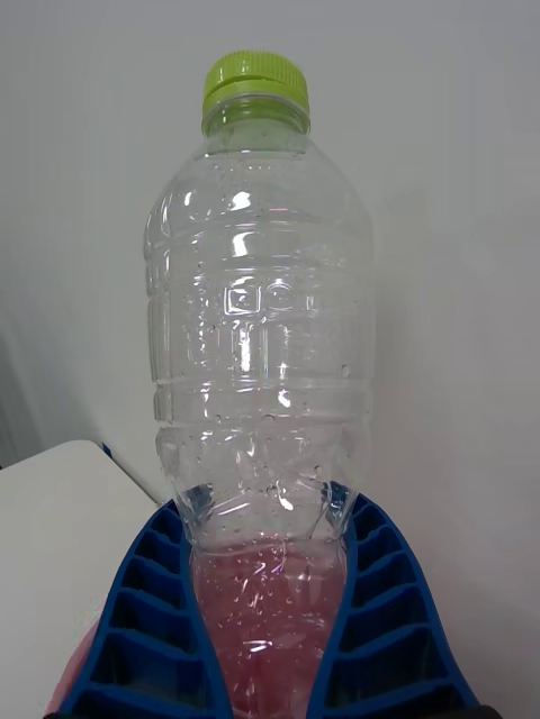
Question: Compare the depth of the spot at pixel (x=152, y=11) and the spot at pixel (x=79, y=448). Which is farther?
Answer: spot at pixel (x=79, y=448)

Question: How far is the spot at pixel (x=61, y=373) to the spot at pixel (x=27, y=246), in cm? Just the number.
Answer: 20.7

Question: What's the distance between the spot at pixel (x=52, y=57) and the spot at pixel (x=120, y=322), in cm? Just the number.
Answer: 26.5

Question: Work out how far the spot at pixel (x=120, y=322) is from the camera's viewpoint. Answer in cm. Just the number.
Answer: 49.5

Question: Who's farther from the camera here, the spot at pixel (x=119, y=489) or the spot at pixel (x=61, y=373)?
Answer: spot at pixel (x=61, y=373)

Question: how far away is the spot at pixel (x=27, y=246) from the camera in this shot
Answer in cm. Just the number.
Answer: 65.0

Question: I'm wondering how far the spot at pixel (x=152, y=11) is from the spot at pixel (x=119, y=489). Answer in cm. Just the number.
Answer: 51.6

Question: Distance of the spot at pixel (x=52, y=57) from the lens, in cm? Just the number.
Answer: 42.2

